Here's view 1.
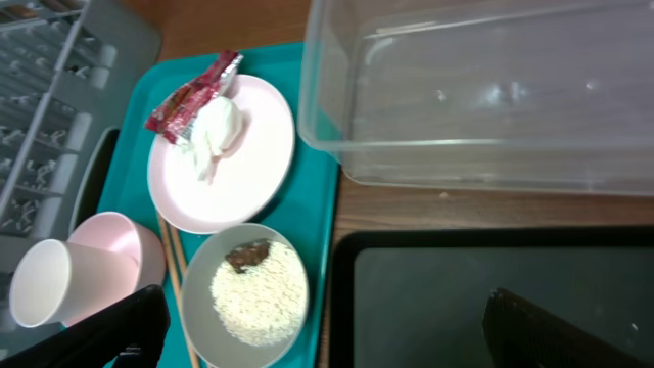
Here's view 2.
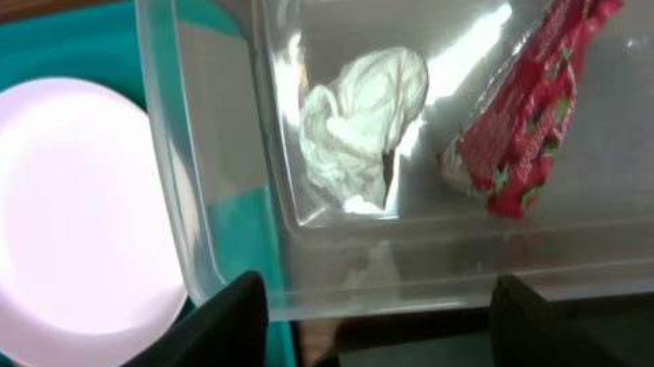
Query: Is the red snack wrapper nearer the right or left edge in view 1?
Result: left
